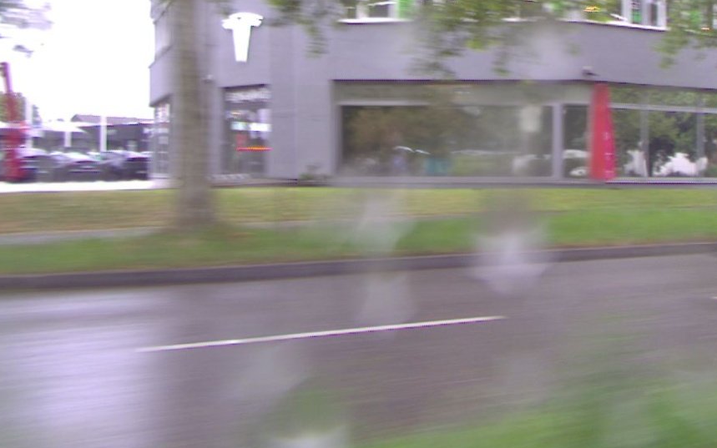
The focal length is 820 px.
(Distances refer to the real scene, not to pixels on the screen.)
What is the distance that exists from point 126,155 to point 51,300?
114 ft

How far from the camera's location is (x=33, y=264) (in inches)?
369

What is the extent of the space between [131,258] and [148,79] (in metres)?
26.8

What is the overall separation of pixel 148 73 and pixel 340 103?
42.8 ft

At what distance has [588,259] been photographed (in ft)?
36.9

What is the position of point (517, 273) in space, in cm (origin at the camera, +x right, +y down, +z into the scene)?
(197, 59, 1005)

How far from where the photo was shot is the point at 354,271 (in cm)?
1004

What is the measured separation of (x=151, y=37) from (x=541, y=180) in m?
20.1

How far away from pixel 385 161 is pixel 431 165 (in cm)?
149

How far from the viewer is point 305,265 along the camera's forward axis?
1024 centimetres

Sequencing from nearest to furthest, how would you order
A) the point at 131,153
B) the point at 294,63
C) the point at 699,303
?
the point at 699,303, the point at 294,63, the point at 131,153

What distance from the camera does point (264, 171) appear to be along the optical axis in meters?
27.1

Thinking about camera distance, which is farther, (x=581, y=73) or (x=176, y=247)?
(x=581, y=73)

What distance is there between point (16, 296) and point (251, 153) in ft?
74.9

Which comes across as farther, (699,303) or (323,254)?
(323,254)

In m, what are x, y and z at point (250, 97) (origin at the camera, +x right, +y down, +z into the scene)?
(-3.50, -4.06, 27.68)

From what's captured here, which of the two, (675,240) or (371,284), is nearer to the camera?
(371,284)

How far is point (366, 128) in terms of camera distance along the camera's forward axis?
125 feet

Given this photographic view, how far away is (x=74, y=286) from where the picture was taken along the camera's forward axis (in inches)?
356

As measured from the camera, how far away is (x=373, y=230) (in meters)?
11.8

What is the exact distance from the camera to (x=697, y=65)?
25536 millimetres

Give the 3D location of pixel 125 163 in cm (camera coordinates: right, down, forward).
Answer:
(-1143, -293, 4235)

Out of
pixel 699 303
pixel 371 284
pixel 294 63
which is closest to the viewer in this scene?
pixel 699 303
